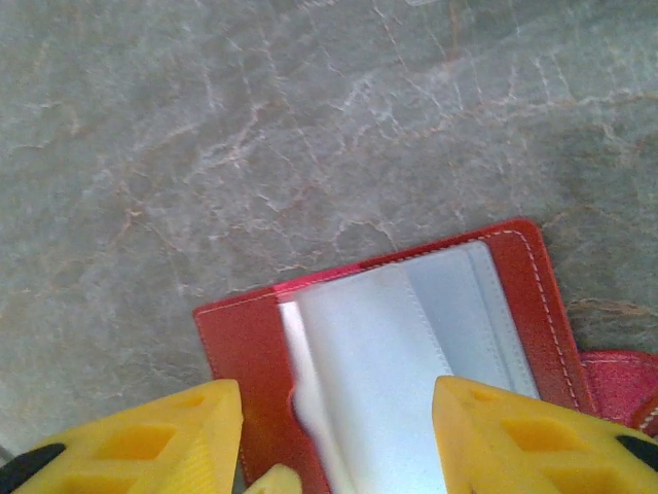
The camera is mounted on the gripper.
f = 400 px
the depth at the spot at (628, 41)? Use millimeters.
Around 96 mm.
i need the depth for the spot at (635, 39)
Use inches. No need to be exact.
It's about 4 in away.
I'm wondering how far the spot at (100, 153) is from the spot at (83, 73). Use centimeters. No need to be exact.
About 4 cm.
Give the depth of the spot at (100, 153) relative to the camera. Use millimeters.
About 224 mm from the camera.
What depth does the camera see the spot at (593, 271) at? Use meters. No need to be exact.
About 0.11 m.
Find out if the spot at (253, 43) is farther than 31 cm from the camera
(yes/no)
no
